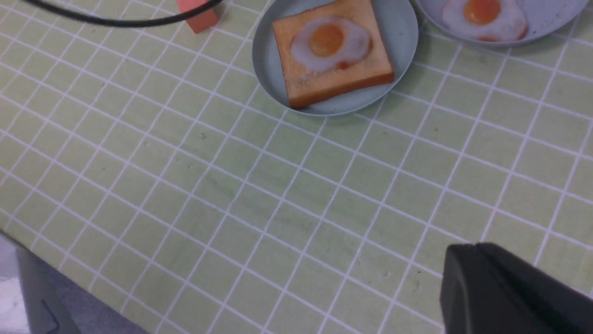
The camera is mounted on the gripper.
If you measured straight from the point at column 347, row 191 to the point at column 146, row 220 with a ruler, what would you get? about 22.4 centimetres
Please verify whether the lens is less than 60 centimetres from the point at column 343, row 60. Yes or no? yes
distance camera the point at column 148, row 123 about 51.1 centimetres
